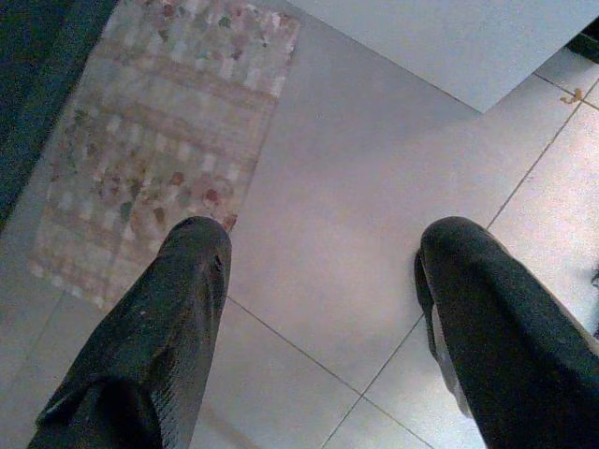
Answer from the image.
depth of pixel x=394, y=350
Measure in centimeters. It's roughly 61.3 centimeters from the lens.
depth of pixel x=580, y=232
Measure in centimeters. It's roughly 55.2 centimeters from the lens.
depth of pixel x=388, y=222
Measure in centimeters. It's roughly 60.5 centimeters from the lens.
depth of pixel x=76, y=195
Measure in centimeters. It's roughly 71.2 centimeters from the lens.
depth of pixel x=478, y=284
Measure in centimeters. It's roughly 7.5 centimeters from the lens.
